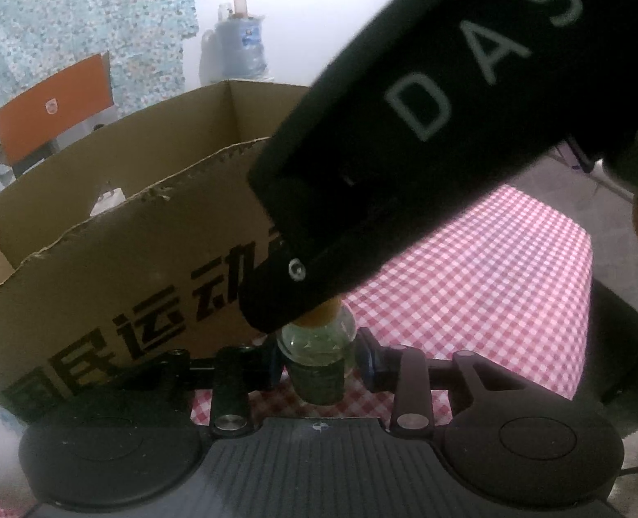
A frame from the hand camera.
What's the camera's distance to the spot at (422, 333) (inches)? A rough figure will do. Number only.
7
Give the depth of the spot at (291, 8) relative to the camera. Give it in inches. A rough figure will do. Number only.
56
I'd like the distance from the camera to the spot at (233, 218). Give it in inches. A rough figure will do. Number only.
4
